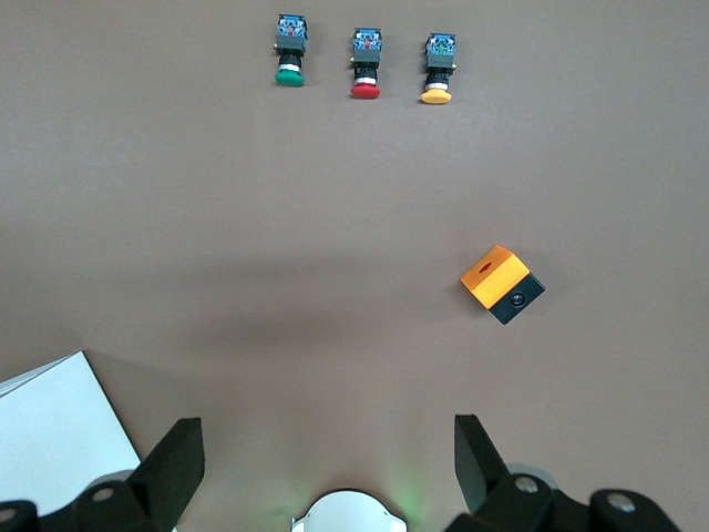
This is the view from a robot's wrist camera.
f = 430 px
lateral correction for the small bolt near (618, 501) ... right
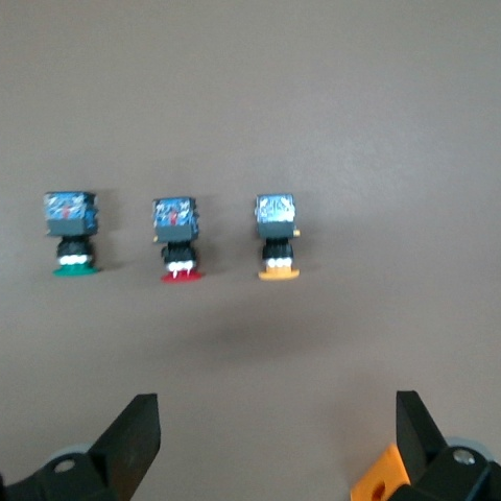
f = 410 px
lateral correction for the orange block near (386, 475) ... right
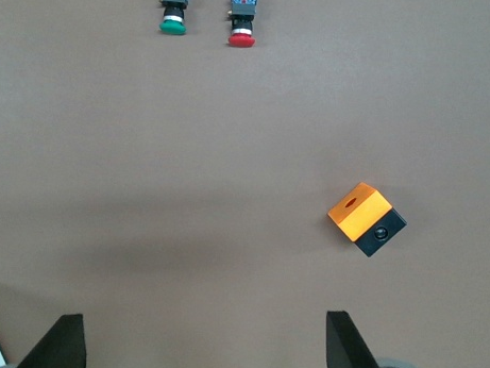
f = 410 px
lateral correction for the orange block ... right
